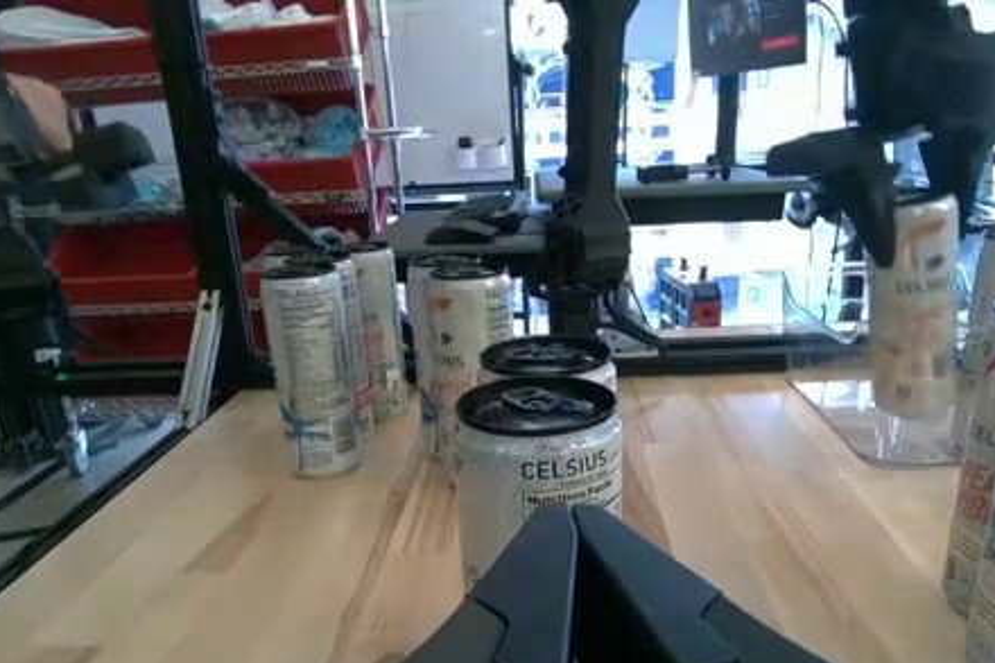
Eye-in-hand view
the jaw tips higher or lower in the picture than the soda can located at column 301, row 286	lower
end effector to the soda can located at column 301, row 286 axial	41 centimetres
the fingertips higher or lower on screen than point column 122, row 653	higher
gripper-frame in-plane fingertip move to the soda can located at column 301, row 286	16 centimetres left, then 4 centimetres down
